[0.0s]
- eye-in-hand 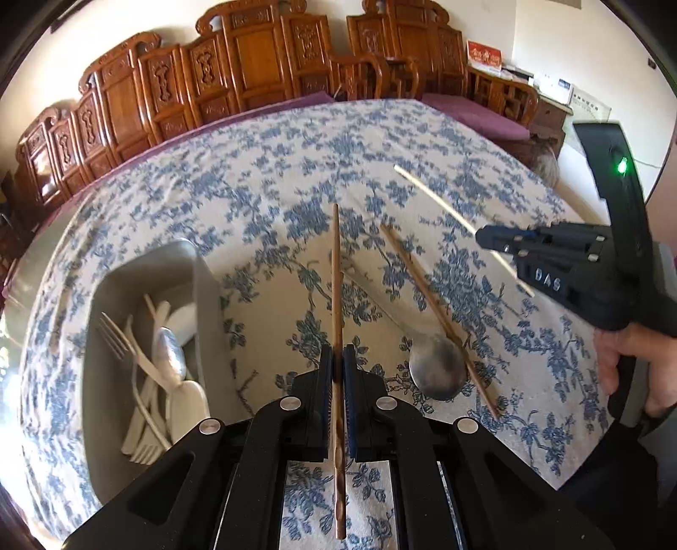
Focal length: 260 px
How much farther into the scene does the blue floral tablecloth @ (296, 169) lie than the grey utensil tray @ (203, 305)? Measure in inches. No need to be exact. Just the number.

7

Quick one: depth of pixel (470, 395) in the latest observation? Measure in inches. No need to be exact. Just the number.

6

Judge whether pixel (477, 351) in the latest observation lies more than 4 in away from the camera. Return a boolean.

true

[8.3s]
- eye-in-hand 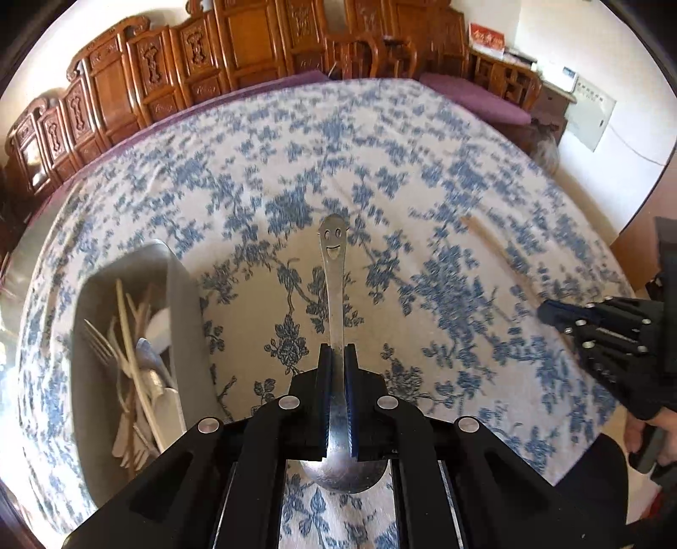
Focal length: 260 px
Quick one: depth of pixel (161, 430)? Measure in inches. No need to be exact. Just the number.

5

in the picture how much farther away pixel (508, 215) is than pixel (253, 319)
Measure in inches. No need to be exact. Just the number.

2

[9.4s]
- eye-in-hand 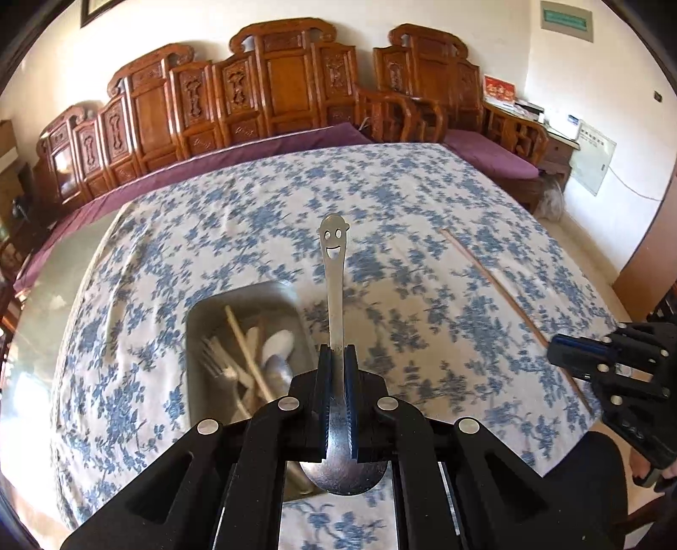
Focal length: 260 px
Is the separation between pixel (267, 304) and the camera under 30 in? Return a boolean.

true

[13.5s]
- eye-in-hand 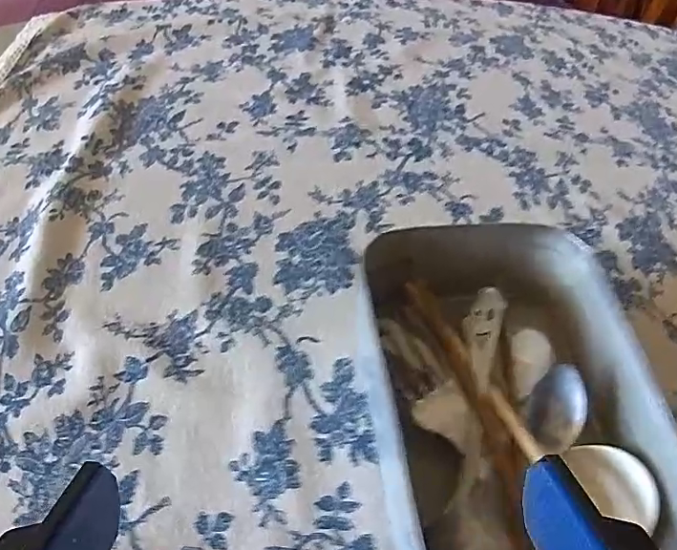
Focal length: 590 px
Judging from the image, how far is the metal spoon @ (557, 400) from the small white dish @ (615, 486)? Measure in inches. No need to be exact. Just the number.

2

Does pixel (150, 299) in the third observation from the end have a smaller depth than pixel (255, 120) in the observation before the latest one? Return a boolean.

true

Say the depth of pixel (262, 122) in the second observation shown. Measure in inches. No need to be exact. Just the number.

15

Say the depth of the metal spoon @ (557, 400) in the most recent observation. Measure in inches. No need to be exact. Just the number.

10

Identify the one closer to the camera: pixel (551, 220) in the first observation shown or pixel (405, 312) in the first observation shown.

pixel (405, 312) in the first observation shown

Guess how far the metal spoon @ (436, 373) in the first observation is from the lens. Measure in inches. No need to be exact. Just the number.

7

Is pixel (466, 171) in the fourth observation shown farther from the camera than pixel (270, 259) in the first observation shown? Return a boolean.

true

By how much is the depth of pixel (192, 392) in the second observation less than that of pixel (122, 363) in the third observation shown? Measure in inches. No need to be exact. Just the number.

5

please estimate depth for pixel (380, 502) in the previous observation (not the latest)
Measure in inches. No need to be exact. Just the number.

6

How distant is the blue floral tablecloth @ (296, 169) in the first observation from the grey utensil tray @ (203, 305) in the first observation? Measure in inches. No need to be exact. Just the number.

10

